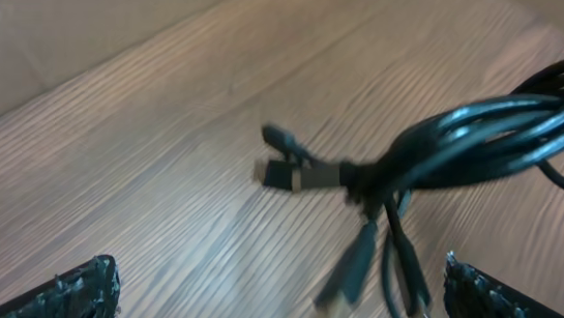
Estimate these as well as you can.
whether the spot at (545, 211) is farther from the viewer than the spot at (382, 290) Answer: Yes.
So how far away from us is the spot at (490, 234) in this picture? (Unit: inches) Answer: Looks like 16.1 in.
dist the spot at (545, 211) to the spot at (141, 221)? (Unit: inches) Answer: The distance is about 19.9 in.
